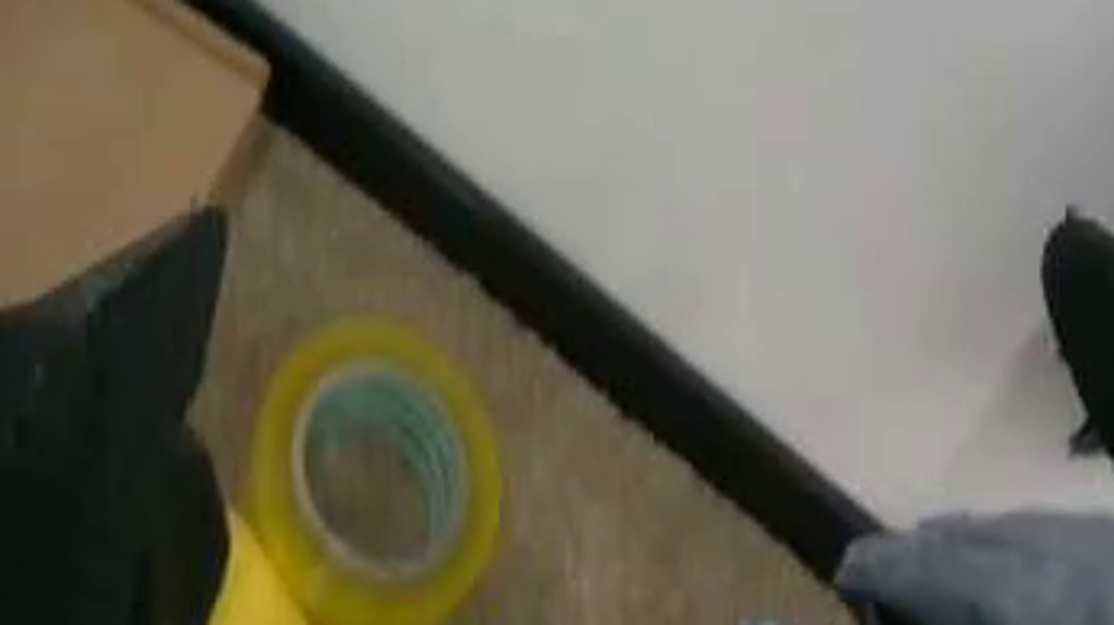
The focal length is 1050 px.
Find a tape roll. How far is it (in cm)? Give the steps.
Pixel: (368, 378)
Edges: (267, 555), (484, 416)
Size in the image = √((484 - 267)² + (555 - 416)²) = 258 px
Physical size ≈ 11.8 cm
Depth = focal length × physical size / size in the image = 1050 × 11.8 / 258 = 48.0 cm
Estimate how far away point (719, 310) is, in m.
0.559
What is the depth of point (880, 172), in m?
0.479
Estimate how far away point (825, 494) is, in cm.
59.5
